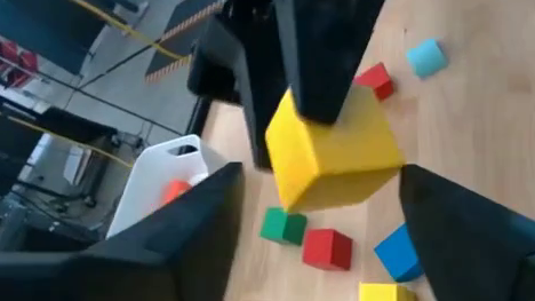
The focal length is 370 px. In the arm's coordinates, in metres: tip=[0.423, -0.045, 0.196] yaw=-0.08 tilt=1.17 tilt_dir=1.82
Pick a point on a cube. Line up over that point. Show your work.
Cube: at (334, 153)
Spot straight below the gripper: (325, 185)
Gap right in the picture: about 0.008 m
Gap up in the picture: about 0.003 m
Picture right, in the arm's axes = (cos(yaw), sin(yaw)) = (cos(-0.08), sin(-0.08)) = (0.997, -0.080)
Picture up, in the arm's axes = (-sin(yaw), cos(yaw)) = (0.080, 0.997)
Move = gap right * picture right + gap up * picture up = 0.008 * (0.997, -0.080) + 0.003 * (0.080, 0.997) = (0.008, 0.002) m
Goal = tip + move = (0.423, -0.045) + (0.008, 0.002) = (0.431, -0.043) m
Length of the move = sqrt(0.008^2 + 0.002^2) = 0.008 m
Lined up before moving (within 0.02 m)? 0.008 < 0.02, so yes
